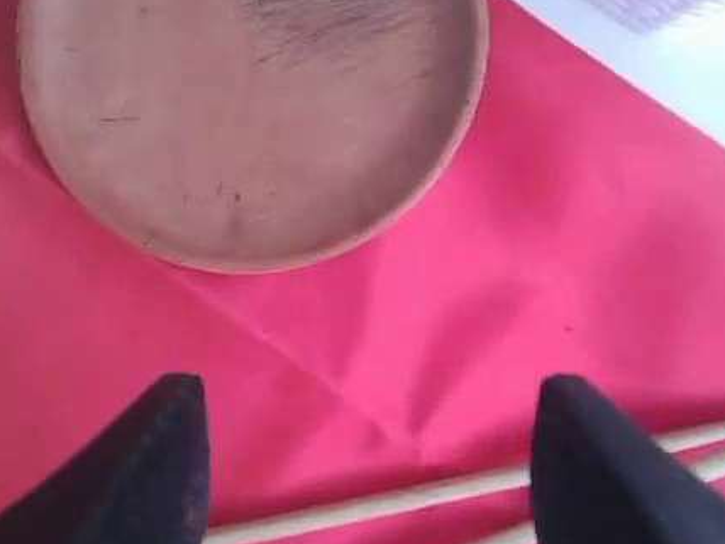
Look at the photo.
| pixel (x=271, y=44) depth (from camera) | 273mm |
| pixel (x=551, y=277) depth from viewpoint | 270mm |
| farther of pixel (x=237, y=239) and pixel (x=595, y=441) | pixel (x=237, y=239) |
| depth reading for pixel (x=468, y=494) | 271mm |
